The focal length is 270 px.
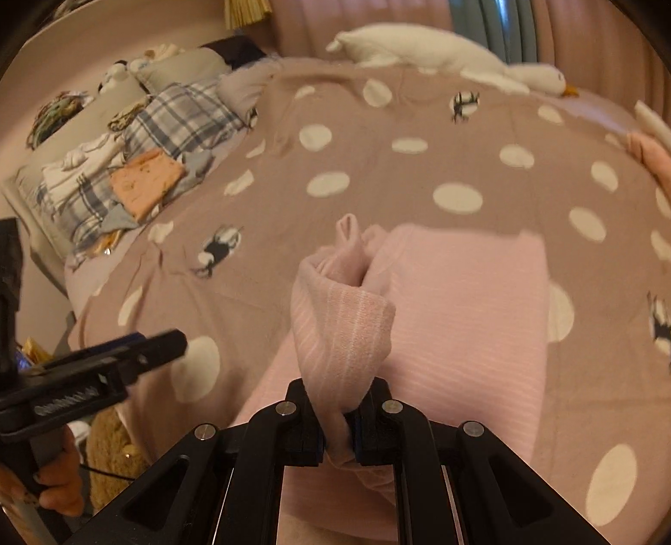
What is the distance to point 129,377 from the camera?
9.6cm

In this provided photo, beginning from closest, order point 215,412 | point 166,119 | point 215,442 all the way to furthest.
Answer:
point 215,442, point 215,412, point 166,119

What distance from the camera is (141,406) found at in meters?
0.19

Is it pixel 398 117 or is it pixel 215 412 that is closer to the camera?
pixel 215 412

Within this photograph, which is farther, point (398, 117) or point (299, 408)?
point (398, 117)

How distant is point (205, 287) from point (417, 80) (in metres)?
0.60

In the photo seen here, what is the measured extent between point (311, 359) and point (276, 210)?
1.072 feet

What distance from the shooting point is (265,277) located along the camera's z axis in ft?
0.92

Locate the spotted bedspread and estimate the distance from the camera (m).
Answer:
(380, 175), 0.384 m

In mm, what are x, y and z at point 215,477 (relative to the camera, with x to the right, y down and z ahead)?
(-34, 56, 52)

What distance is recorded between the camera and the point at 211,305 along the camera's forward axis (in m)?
0.27

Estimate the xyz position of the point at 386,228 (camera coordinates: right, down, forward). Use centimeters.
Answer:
(5.7, -5.0, 29.4)

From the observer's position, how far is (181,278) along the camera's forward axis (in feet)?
1.03

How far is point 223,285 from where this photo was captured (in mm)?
289

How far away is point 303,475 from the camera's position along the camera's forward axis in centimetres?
13.2

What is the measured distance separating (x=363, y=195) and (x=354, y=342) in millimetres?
305

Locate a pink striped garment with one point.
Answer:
(466, 320)

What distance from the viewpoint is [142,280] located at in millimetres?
342

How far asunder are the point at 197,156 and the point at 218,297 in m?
0.58
